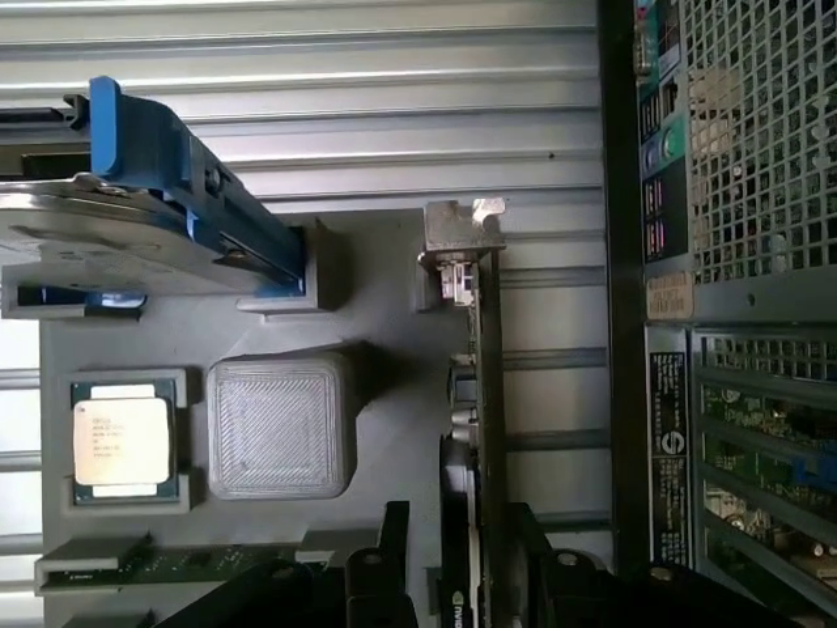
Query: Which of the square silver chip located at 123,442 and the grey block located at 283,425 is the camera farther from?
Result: The square silver chip
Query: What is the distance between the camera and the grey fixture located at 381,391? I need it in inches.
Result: 9.5 inches
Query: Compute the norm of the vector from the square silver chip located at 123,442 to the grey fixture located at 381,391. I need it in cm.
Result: 11.4 centimeters
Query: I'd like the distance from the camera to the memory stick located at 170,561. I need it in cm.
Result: 22.4 centimeters
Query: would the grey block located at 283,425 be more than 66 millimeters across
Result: No
